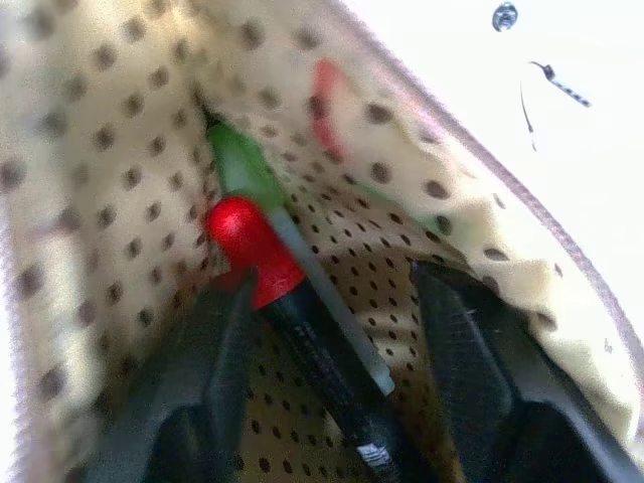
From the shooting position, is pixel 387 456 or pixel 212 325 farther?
pixel 387 456

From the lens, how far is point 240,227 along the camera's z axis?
0.112 metres

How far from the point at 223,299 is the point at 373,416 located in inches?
2.93

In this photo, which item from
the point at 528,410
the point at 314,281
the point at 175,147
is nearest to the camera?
the point at 528,410

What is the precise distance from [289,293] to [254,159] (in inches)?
1.69

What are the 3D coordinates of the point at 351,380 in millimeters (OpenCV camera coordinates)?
(11, 44, 125)

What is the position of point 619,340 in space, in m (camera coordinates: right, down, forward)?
(0.048, 0.016, 0.062)

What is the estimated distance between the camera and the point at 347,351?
0.416 ft

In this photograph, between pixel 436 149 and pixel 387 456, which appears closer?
pixel 436 149

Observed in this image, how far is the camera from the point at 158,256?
0.286 feet

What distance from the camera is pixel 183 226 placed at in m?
0.099

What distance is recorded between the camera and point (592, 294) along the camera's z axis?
6.2 centimetres

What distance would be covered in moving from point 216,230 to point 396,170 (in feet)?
0.194

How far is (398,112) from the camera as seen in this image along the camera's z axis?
0.206 feet

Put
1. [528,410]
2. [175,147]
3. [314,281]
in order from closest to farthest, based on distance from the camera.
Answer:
[528,410], [175,147], [314,281]

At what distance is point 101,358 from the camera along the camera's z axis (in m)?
0.065

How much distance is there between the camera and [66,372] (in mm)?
59

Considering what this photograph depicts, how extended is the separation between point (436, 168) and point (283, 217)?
7.3 centimetres

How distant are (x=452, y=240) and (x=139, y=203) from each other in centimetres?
6.3

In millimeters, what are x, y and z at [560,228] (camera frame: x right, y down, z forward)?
(37, -2, 60)

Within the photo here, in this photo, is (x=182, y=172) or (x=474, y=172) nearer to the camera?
(x=474, y=172)

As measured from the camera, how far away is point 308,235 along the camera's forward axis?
0.139m
